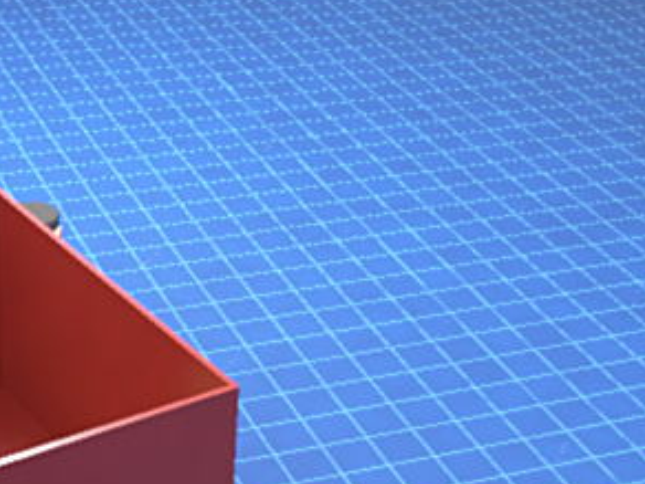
**Question:** Could you check which is nearer to the camera, the spot at (398,469) or the spot at (85,18)?
A) the spot at (85,18)
B) the spot at (398,469)
**Answer:** B

**Question:** Could you check which is nearer to the camera, the spot at (18,146) or the spot at (60,482)?
A) the spot at (60,482)
B) the spot at (18,146)
**Answer:** A

**Question:** Could you check which is nearer to the camera, the spot at (361,191) or the spot at (546,49)?
A) the spot at (546,49)
B) the spot at (361,191)
**Answer:** B

**Question:** Looking at this photo, what's the depth of the spot at (144,58)?
A) 0.91 m
B) 2.45 m
C) 1.49 m
D) 0.55 m
**Answer:** B

